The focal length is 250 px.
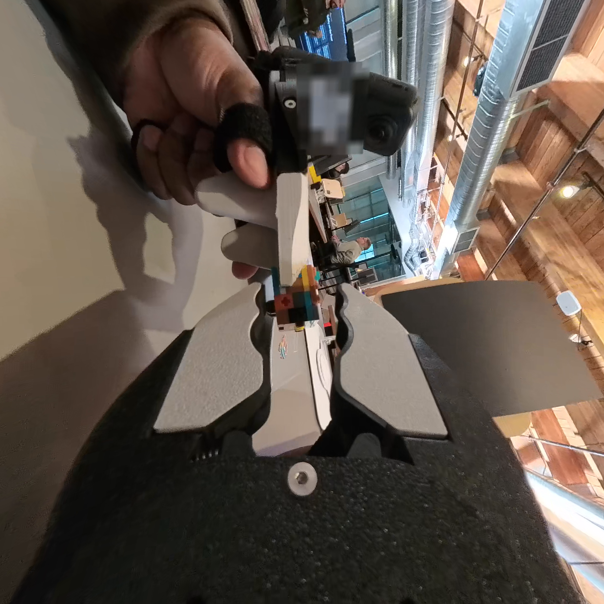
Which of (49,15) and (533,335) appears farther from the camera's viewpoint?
(533,335)

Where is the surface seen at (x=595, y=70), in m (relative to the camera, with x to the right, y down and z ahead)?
(2.628, -2.075, 2.272)

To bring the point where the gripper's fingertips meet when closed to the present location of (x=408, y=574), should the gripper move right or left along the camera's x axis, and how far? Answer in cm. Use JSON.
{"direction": "right", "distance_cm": 1.7}

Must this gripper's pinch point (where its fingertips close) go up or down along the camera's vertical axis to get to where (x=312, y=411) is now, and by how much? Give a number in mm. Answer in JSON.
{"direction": "down", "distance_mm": 190}

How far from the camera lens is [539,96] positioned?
2.516 meters

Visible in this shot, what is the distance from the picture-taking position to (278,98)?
13.4 centimetres

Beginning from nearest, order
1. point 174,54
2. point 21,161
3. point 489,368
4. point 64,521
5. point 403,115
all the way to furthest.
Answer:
point 64,521
point 21,161
point 174,54
point 403,115
point 489,368

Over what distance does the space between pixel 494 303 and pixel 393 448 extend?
26.75 inches

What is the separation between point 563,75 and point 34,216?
398.1 cm

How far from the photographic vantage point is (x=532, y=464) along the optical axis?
4669mm

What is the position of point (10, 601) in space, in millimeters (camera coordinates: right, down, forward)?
(-95, 97, 82)

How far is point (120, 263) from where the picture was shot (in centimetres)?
15.3

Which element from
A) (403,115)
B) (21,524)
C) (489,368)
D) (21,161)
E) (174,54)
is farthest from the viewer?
(489,368)

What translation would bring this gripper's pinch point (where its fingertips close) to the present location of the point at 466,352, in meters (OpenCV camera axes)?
(0.349, 0.115, 0.393)

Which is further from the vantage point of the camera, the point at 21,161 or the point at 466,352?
the point at 466,352

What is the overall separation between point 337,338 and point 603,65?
3.993 meters

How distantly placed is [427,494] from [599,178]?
4.023 m

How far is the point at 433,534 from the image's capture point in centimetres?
4.3

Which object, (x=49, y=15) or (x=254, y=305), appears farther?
(x=49, y=15)

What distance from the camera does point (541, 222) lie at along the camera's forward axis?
312.9 cm

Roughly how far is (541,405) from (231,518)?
0.679 m

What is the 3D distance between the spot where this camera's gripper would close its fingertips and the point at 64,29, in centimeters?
21.9

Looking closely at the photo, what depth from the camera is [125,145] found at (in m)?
0.182

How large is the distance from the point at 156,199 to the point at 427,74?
5.735 m

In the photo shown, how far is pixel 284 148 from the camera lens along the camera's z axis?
0.132 metres

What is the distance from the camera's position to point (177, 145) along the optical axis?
0.160 metres

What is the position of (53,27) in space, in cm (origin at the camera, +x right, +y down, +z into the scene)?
(-14.8, -16.4, 15.1)
